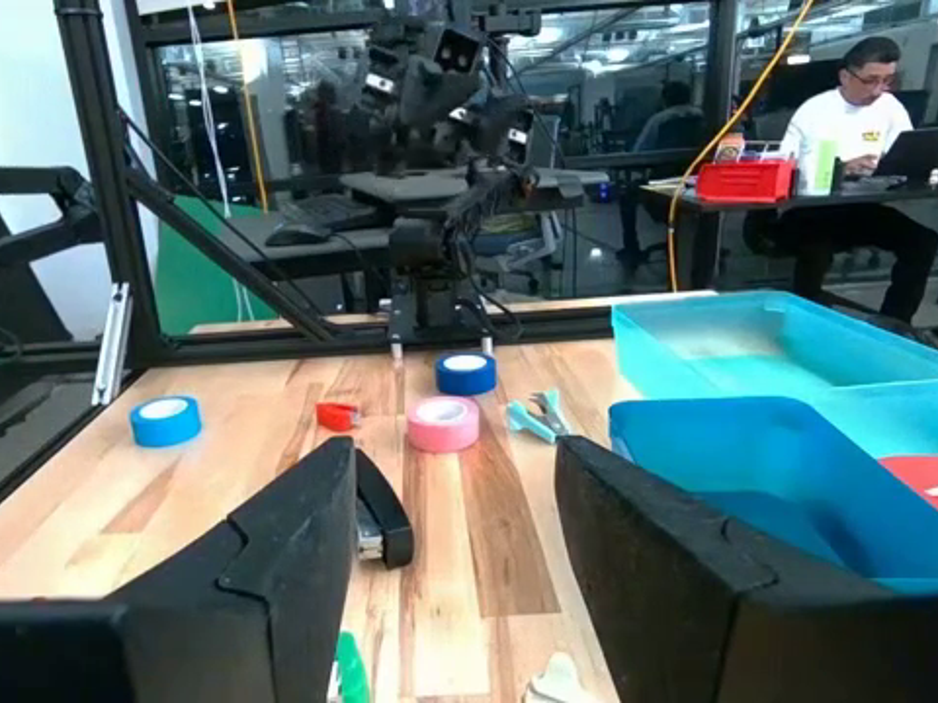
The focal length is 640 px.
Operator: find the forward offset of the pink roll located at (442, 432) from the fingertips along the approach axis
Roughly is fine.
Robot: ~37 cm
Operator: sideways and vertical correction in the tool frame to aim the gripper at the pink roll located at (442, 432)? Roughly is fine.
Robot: 2 cm to the right, then 19 cm down
